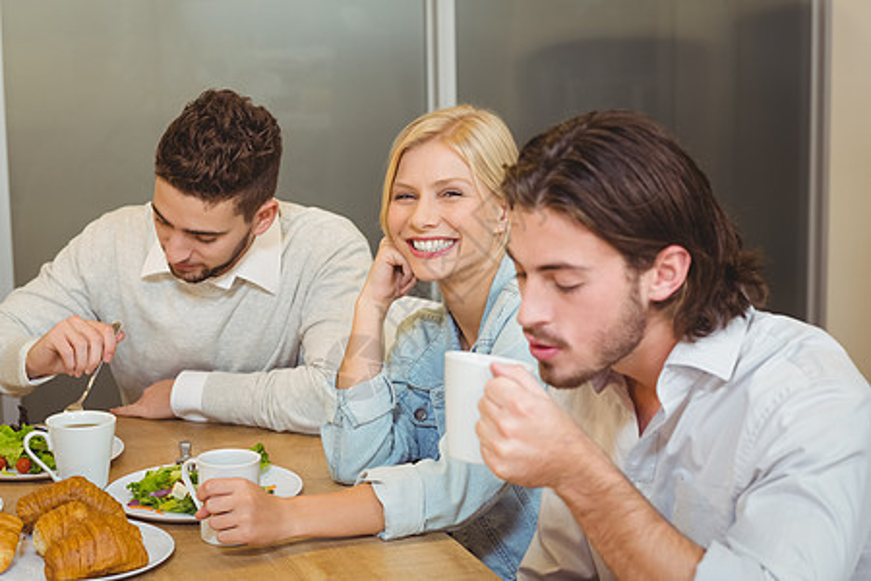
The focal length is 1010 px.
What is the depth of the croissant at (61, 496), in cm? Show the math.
Opposite edges: (17, 516), (119, 502)
Actual size ~ 12.1 cm
Size in the image = sqrt((119 - 17)**2 + (516 - 502)**2) = 103 px
Distance from the camera = focal length * actual size / size in the image = 1010 * 12.1 / 103 = 118.7 cm
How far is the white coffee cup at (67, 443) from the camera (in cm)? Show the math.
Opposite edges: (23, 447), (114, 447)
Actual size ~ 12.1 cm
Size in the image = 114 - 23 = 91 px
Distance from the camera = focal length * actual size / size in the image = 1010 * 12.1 / 91 = 134.3 cm
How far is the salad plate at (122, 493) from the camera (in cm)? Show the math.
Opposite edges: (107, 489), (304, 489)
Actual size ~ 27.3 cm
Size in the image = 304 - 107 = 197 px
Distance from the camera = focal length * actual size / size in the image = 1010 * 27.3 / 197 = 140.0 cm
